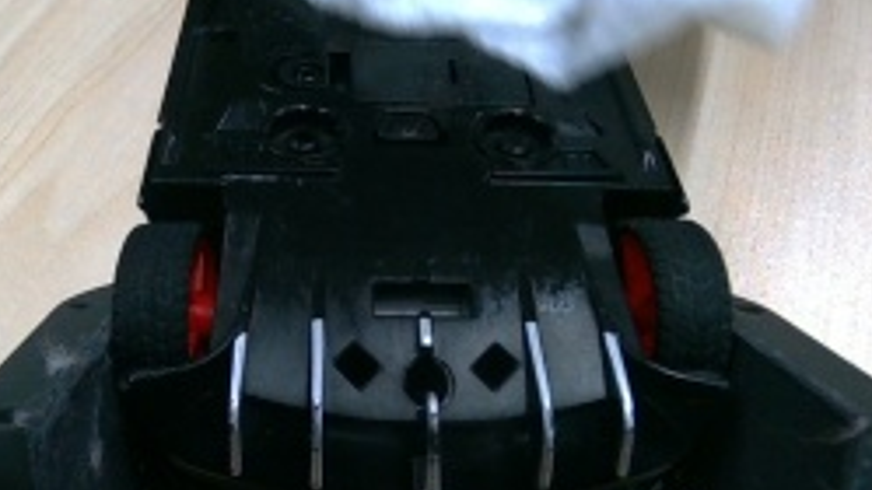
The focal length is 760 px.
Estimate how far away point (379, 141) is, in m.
0.09
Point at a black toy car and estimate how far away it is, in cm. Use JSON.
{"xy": [421, 393], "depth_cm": 7.0}
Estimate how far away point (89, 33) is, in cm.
17.7
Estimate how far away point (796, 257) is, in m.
0.12
